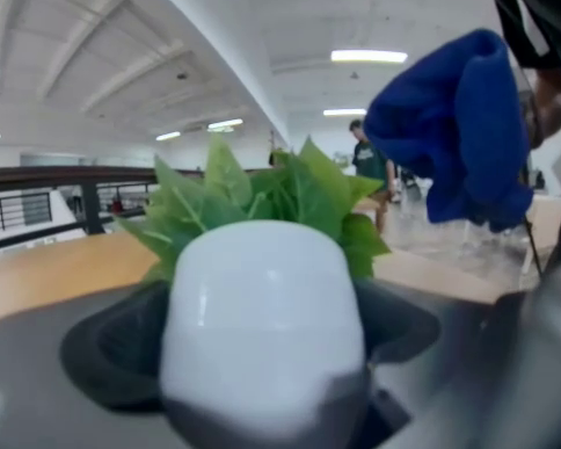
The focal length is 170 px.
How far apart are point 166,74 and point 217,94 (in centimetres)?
147.1

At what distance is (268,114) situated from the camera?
2.869 m

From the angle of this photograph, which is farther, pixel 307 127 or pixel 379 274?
pixel 307 127

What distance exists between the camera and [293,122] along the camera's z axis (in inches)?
220.04

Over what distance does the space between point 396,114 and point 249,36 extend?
3189 millimetres

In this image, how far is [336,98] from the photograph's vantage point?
436.0 cm

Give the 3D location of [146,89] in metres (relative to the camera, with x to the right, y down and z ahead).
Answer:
(-3.373, -3.335, 2.846)

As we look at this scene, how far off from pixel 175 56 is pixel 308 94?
3625 millimetres

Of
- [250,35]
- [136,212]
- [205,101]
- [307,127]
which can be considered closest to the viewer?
[136,212]

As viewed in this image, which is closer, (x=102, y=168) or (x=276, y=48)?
(x=102, y=168)

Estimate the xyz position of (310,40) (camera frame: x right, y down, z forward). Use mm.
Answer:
(680, -3458, 2236)

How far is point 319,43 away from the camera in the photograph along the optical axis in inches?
91.31

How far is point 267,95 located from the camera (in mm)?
2778

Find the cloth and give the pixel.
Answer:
[456, 130]

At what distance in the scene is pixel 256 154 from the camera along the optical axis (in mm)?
5958

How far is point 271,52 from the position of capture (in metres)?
2.573

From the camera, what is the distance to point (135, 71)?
2.106m

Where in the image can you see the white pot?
(261, 323)

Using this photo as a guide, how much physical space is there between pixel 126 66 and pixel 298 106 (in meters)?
4.934
